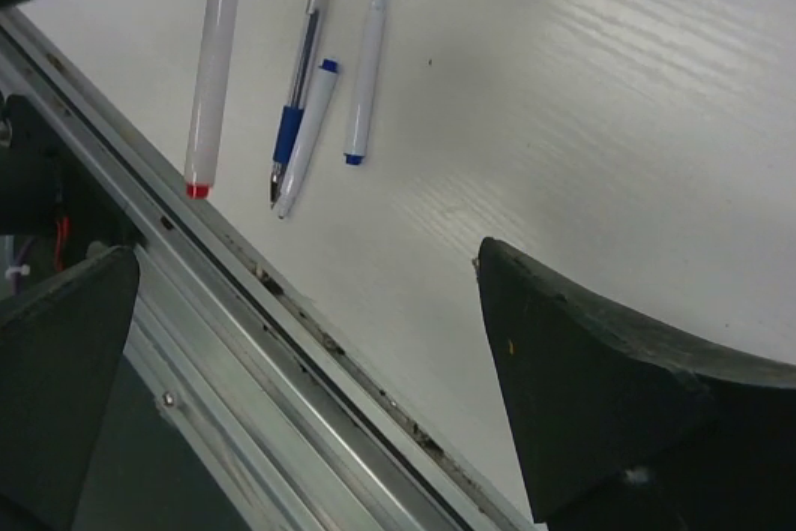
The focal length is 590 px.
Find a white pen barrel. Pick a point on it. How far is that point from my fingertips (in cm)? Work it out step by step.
Where the fingertips would meet: at (305, 256), depth ≈ 14.9 cm
White pen barrel: at (326, 78), depth ≈ 28.9 cm
Forward = object depth - fingertip depth = 28.9 - 14.9 = 14.0 cm
Right of the fingertips ≈ 0.5 cm
Down from the fingertips ≈ -6.8 cm
Distance = √(forward² + right² + down²) = √(14.0² + 0.5² + (-6.8)²) = 15.6 cm
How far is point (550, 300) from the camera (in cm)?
10.1
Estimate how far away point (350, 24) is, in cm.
28.7
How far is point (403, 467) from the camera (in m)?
0.27
